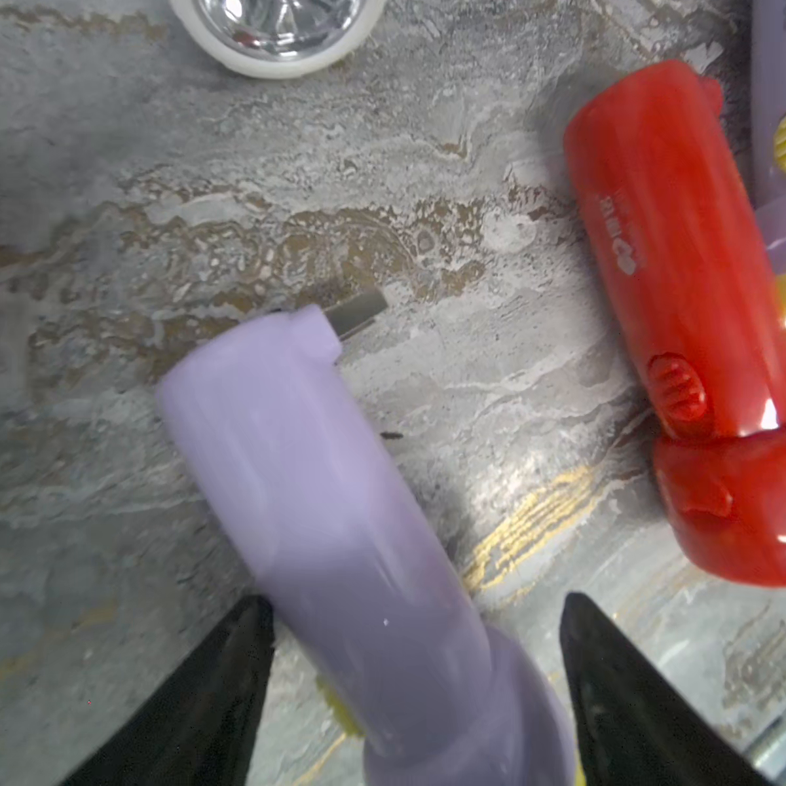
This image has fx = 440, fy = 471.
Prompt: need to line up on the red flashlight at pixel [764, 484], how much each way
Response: Right by 3.2 inches, then up by 0.8 inches.

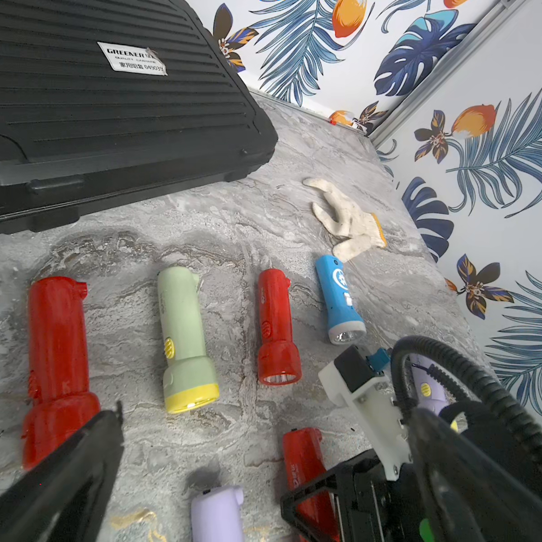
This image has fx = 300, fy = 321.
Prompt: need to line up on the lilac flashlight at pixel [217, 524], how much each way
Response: Left by 1.4 inches, then down by 7.0 inches.

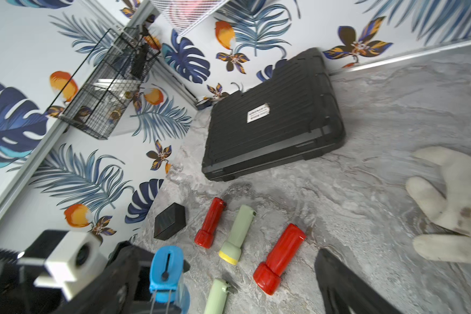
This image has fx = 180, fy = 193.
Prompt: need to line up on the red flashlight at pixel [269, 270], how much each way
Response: Right by 2.9 inches, then down by 9.2 inches.

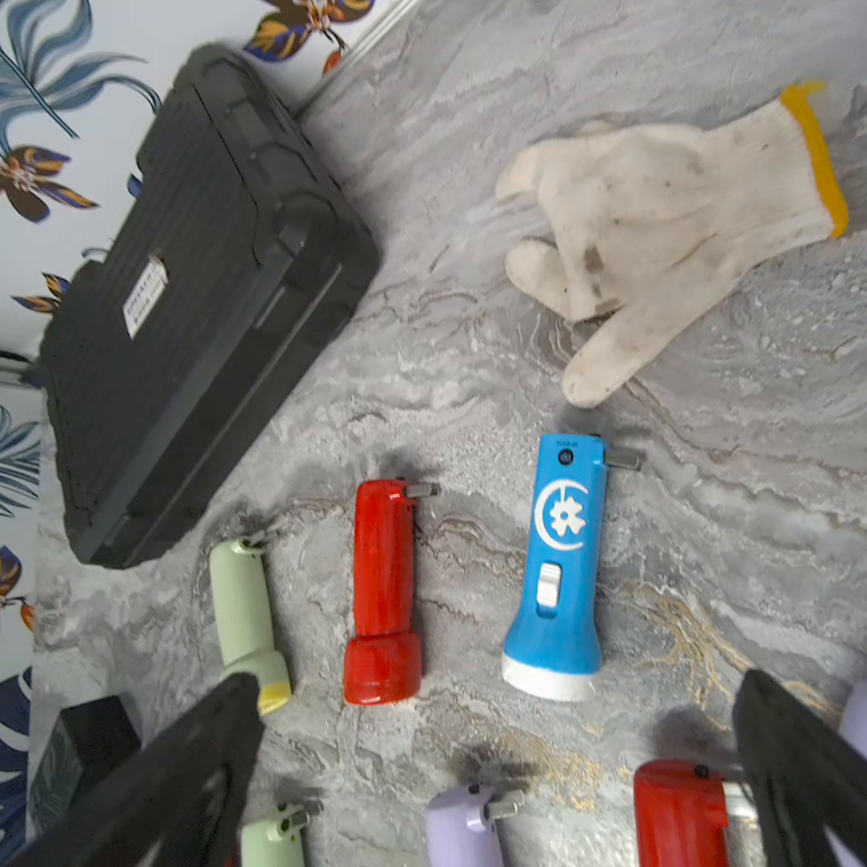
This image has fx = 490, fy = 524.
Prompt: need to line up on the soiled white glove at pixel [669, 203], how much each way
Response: Right by 3.3 inches, then up by 2.8 inches.

